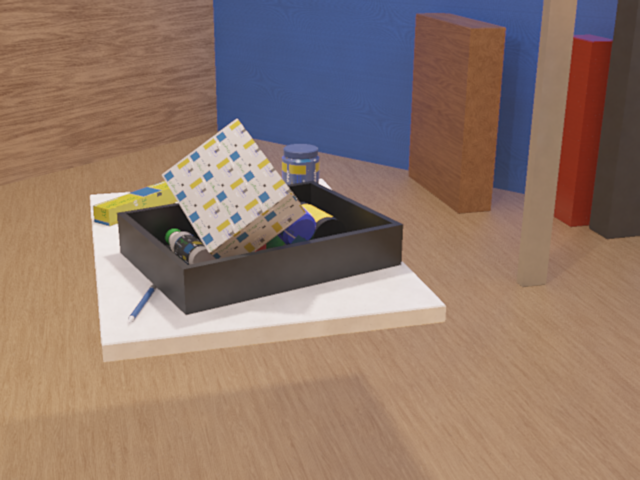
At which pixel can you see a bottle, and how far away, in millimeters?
(187, 247), 1428 millimeters

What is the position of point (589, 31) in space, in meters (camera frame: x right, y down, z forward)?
(1.165, -0.901, 3.680)

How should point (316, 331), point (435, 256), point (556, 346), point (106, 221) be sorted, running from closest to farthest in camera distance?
point (316, 331) → point (106, 221) → point (556, 346) → point (435, 256)

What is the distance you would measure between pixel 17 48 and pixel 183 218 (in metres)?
2.900

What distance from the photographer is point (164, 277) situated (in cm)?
133.0

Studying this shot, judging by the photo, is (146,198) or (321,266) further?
(146,198)

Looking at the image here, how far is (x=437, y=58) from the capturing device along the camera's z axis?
12.676ft

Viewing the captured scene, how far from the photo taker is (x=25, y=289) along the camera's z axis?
2.982 m

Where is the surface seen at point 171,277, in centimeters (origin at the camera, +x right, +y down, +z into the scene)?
(-22.7, 5.7, 130.1)

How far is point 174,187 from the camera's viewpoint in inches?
55.33

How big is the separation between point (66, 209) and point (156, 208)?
2.447 metres

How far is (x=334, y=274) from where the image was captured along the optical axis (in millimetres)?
1400

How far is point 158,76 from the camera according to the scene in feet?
15.669

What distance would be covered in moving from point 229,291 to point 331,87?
3442mm

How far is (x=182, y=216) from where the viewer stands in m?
1.545

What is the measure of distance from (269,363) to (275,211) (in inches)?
49.07

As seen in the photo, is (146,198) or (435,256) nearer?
(146,198)

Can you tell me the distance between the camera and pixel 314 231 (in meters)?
1.468
